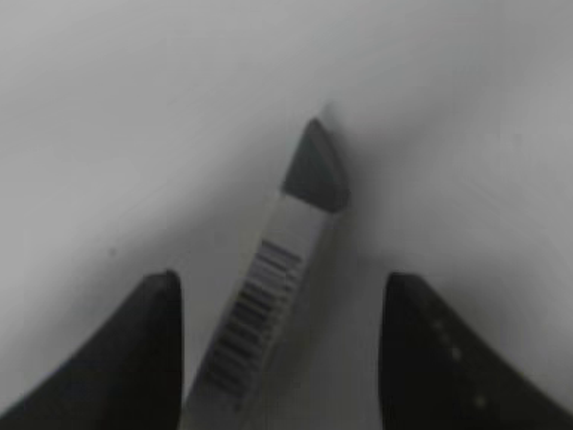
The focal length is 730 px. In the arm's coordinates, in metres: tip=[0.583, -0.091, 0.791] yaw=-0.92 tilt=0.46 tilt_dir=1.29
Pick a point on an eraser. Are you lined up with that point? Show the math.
Eraser: at (265, 314)
Where the gripper would land: (280, 345)
Error right in the image ≈ -0.002 m
Error up in the image ≈ 0.005 m
Image right, in the arm's axes = (cos(yaw), sin(yaw)) = (cos(-0.92), sin(-0.92)) = (0.606, -0.796)
Image up, in the arm's axes = (-sin(yaw), cos(yaw)) = (0.796, 0.606)
Move = error right × image right + error up × image up = -0.002 × (0.606, -0.796) + 0.005 × (0.796, 0.606) = (0.003, 0.005) m
Goal = tip + move = (0.583, -0.091) + (0.003, 0.005) = (0.586, -0.086) m
Length of the move = √(0.003² + 0.005²) = 0.006 m
Lined up (within 0.02 m)? 0.006 < 0.02, so yes
